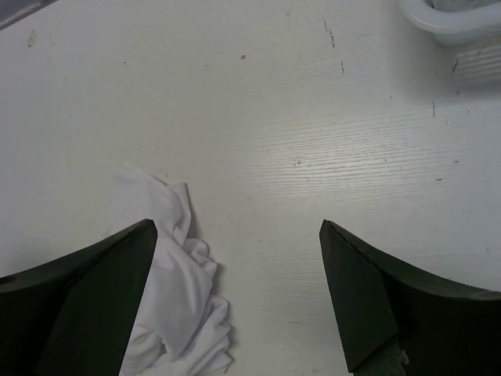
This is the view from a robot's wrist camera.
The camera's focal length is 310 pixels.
distance left right from fingers to the cloth at (180, 330)?
Left 73 mm
